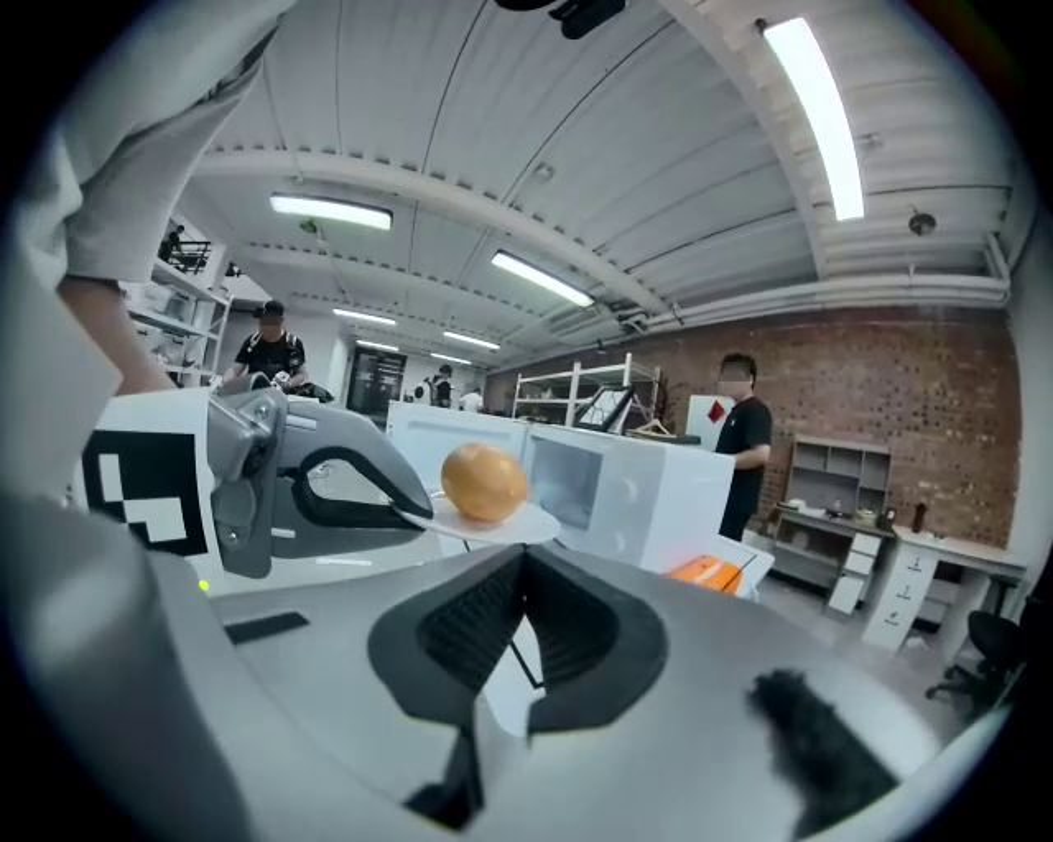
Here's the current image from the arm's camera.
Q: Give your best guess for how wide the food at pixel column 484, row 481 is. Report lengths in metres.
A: Around 0.054 metres across.
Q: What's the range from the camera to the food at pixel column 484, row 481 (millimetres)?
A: About 165 millimetres.
